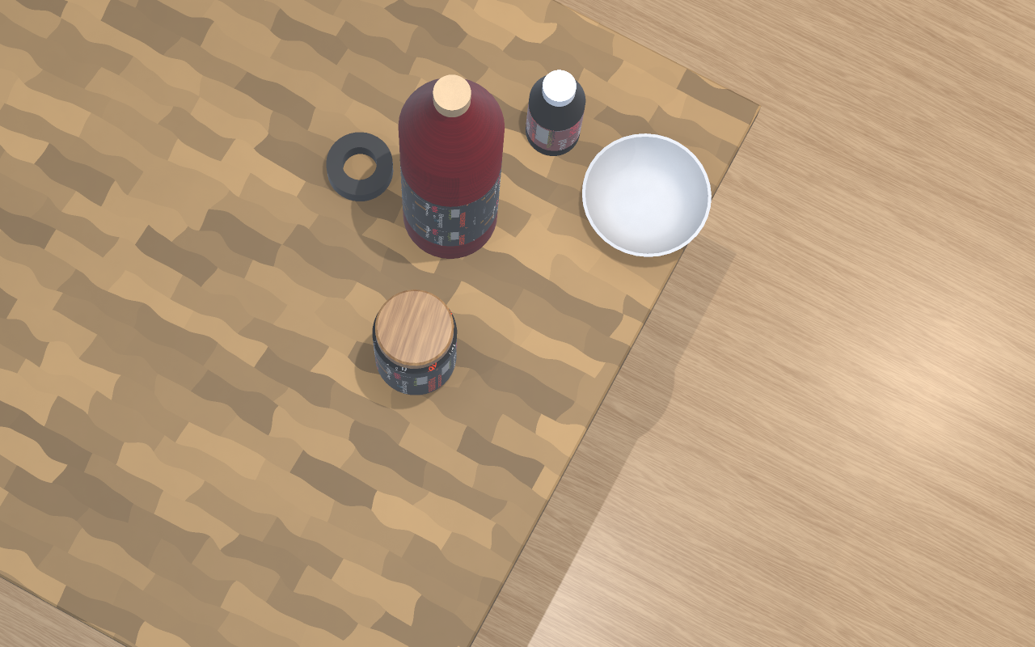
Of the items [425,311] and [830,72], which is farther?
[830,72]

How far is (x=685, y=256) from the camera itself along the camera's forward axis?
2756mm

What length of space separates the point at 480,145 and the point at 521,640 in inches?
41.45

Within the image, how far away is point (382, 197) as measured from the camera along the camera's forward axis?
196.8 centimetres

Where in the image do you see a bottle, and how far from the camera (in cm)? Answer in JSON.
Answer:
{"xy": [450, 166], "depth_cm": 172.1}

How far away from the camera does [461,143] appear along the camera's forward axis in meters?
1.705

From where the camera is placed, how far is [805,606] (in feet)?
8.674

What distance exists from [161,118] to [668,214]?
48.4 centimetres

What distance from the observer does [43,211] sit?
1953mm

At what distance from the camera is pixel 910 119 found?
281.7cm

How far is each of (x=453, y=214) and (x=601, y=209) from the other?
191mm

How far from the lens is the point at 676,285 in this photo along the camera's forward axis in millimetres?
2746

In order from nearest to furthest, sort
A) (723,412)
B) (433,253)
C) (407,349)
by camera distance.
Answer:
(407,349) → (433,253) → (723,412)

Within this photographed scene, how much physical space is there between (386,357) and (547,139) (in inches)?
10.57

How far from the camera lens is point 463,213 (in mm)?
1827

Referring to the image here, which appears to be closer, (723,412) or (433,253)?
(433,253)

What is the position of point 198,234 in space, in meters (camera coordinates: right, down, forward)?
(-0.295, -0.083, 1.953)

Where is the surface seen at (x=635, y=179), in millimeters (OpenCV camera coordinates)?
(111, -135, 1977)

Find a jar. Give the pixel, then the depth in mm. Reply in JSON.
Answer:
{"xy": [415, 342], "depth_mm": 1822}
